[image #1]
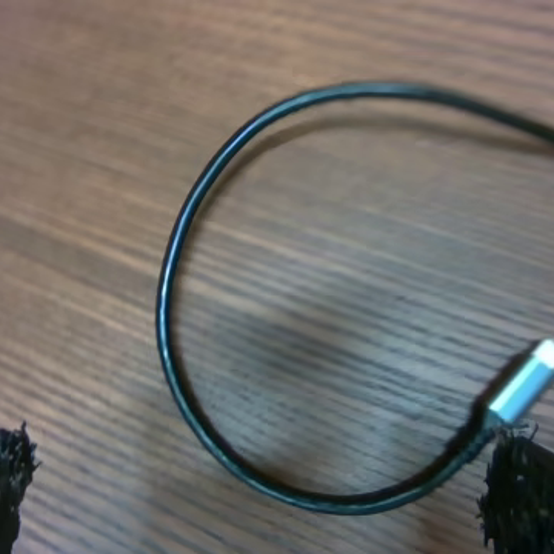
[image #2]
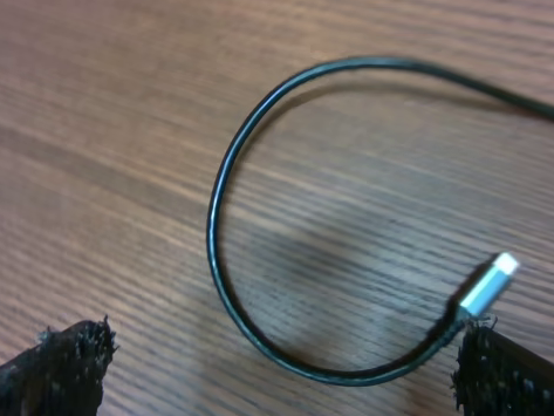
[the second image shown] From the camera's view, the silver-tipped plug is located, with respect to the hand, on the right.
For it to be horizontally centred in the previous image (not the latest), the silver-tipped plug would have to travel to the left.
